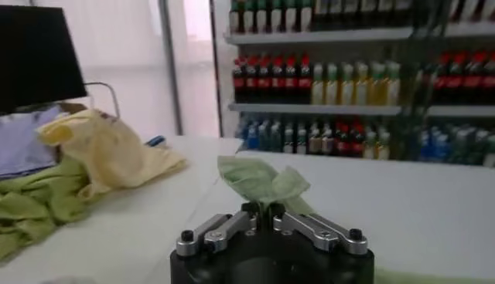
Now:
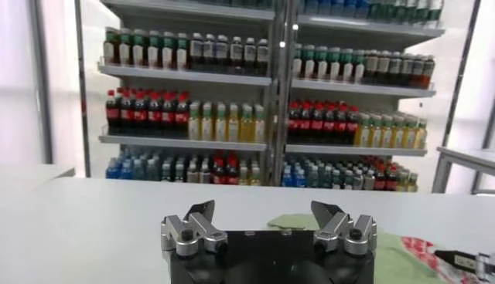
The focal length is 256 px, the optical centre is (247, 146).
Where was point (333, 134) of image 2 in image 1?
[492, 92]
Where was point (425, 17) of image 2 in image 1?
out of view
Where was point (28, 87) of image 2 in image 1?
[160, 63]
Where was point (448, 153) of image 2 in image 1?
out of view
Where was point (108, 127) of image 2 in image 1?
[234, 96]
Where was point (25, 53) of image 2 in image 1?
[156, 32]
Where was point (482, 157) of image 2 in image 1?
out of view
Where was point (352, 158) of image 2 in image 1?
out of view
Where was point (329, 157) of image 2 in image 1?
[478, 119]
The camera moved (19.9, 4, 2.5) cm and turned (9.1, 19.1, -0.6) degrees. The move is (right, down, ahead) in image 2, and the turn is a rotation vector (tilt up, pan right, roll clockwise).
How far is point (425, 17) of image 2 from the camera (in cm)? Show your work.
In image 1: out of view, so can't triangulate
Estimated depth ≈ 143.8 cm
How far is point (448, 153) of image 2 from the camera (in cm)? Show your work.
In image 1: out of view, so can't triangulate
Estimated depth ≈ 131.0 cm
